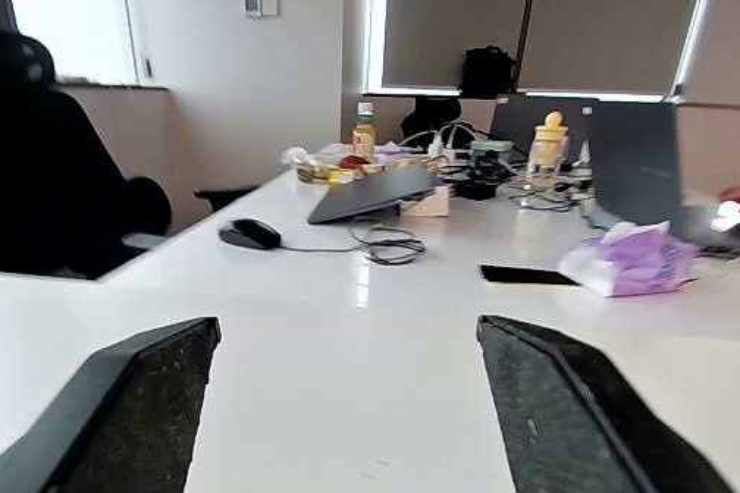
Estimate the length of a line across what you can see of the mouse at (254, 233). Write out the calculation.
True span ~ 9.1 cm
Opposite edges: (221, 227), (280, 239)
Apparent span = sqrt((280 - 221)**2 + (239 - 227)**2) = 60 px
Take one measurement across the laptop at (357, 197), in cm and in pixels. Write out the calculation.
True span ~ 21.9 cm
Opposite edges: (313, 210), (429, 178)
Apparent span = sqrt((429 - 313)**2 + (210 - 178)**2) = 120 px
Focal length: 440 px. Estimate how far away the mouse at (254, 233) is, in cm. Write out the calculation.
Depth = focal length * true span / apparent span = 440 * 9.1 / 60 = 66.7 cm
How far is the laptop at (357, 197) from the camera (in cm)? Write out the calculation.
Depth = focal length * true span / apparent span = 440 * 21.9 / 120 = 80.3 cm
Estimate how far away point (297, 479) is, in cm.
26.8
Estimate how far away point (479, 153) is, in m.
1.243
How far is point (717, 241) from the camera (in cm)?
76.3
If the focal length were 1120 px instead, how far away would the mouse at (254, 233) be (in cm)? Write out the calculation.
Depth = focal length * true span / apparent span = 1120 * 9.1 / 60 = 169.9 cm
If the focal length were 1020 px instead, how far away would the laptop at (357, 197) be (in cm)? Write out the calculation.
Depth = focal length * true span / apparent span = 1020 * 21.9 / 120 = 186.2 cm
